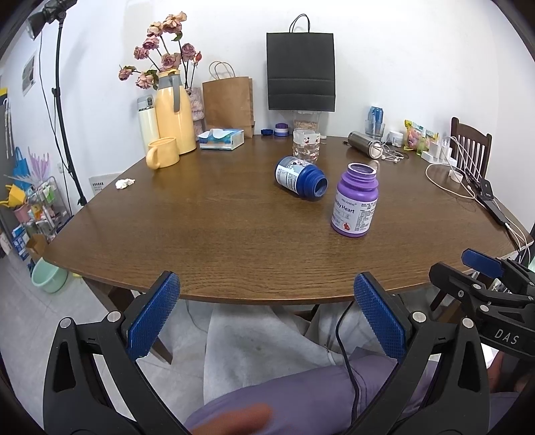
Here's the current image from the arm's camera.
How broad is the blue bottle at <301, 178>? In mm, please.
62
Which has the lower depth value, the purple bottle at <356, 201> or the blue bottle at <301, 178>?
purple bottle
